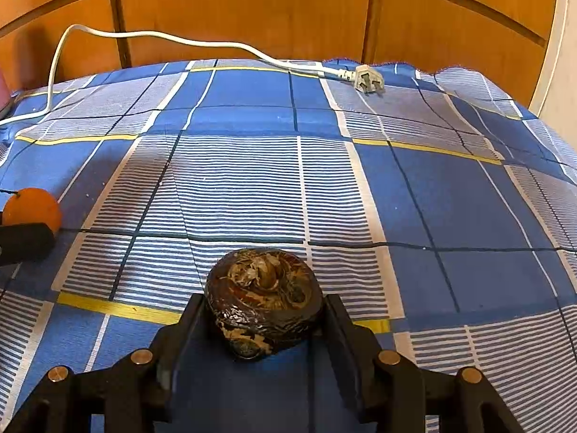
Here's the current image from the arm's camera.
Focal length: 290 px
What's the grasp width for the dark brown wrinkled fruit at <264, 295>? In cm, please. 4.2cm
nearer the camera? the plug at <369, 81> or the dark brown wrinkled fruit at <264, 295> the dark brown wrinkled fruit
